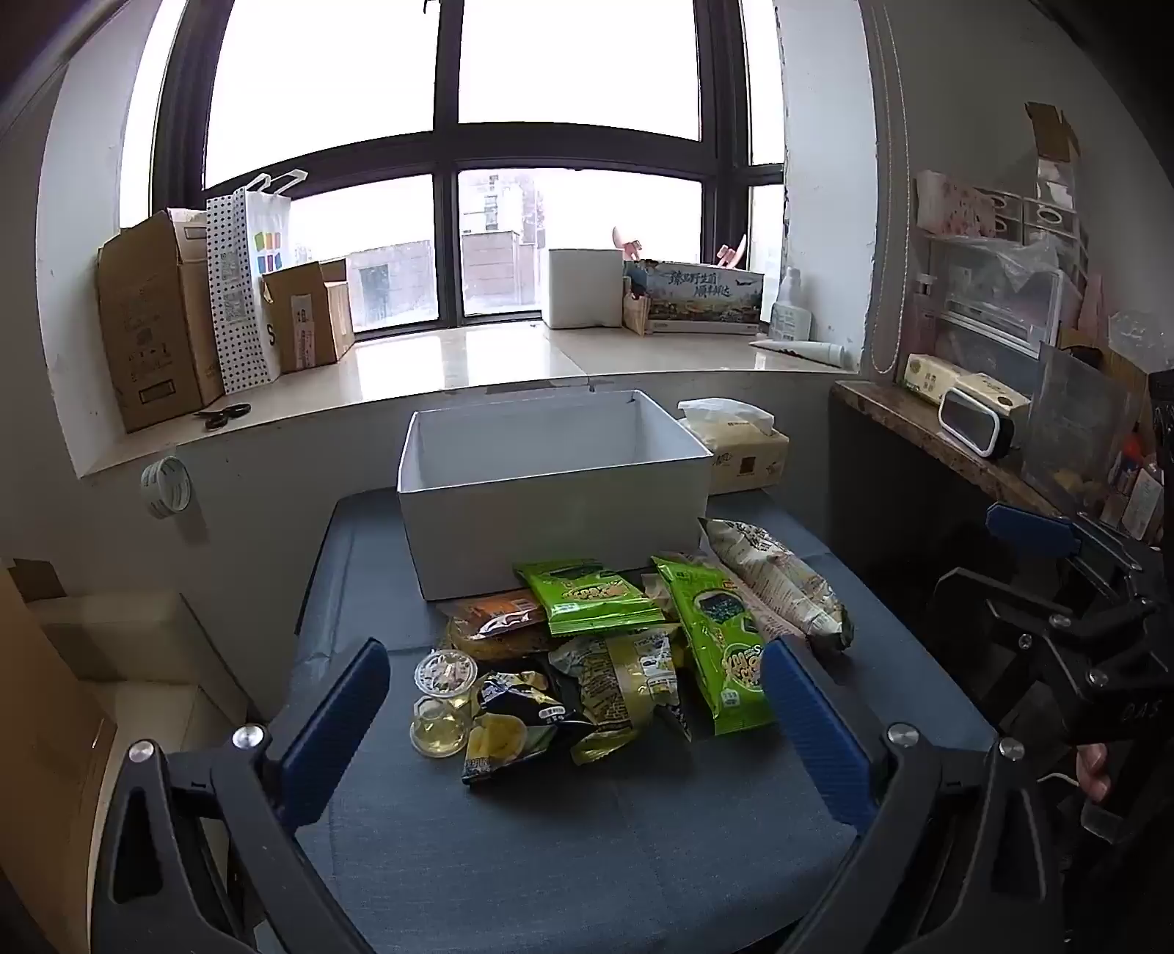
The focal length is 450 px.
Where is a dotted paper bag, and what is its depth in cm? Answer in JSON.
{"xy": [250, 220], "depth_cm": 52.8}
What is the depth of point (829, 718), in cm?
7.4
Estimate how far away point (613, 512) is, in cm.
41.1
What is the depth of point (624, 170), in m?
0.907
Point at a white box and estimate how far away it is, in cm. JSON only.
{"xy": [605, 478], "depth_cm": 38.9}
